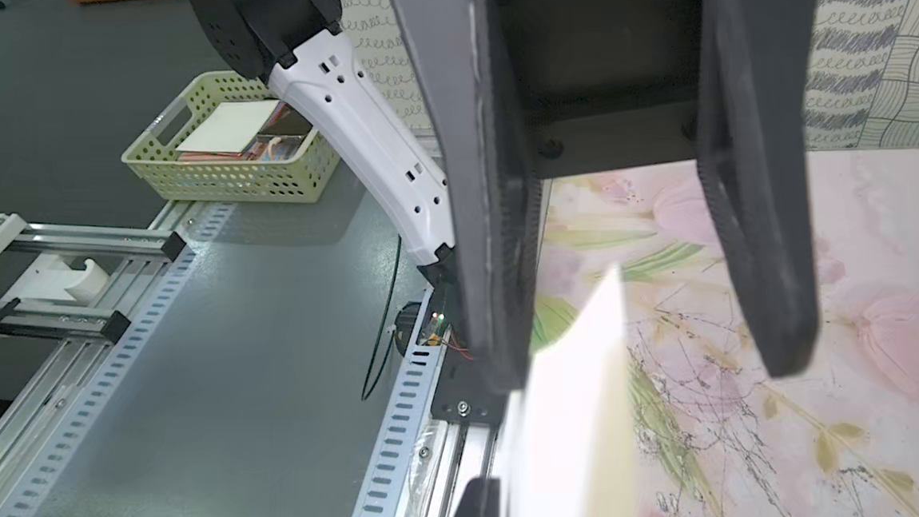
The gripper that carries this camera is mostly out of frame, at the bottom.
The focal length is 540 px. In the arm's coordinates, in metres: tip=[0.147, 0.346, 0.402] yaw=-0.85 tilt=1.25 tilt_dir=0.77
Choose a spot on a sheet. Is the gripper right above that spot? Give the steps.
Sheet: at (574, 472)
Going straight down, the gripper lands at: (520, 500)
Gap right in the image ≈ 0.010 m
Gap up in the image ≈ -0.005 m (as if seen from straight overhead; perspective puts the point's pixel above the landing spot)
Image right, in the arm's axes = (cos(yaw), sin(yaw)) = (cos(-0.85), sin(-0.85)) = (0.660, -0.751)
Image up, in the arm's axes = (-sin(yaw), cos(yaw)) = (0.751, 0.660)
Move = gap right · image right + gap up · image up = 0.010 · (0.660, -0.751) + (-0.005) · (0.751, 0.660) = (0.003, -0.011) m
Goal = tip + move = (0.147, 0.346) + (0.003, -0.011) = (0.150, 0.335) m
Length of the move = √(0.003² + (-0.011)²) = 0.011 m
Lined up (within 0.02 m)? 0.011 < 0.02, so yes
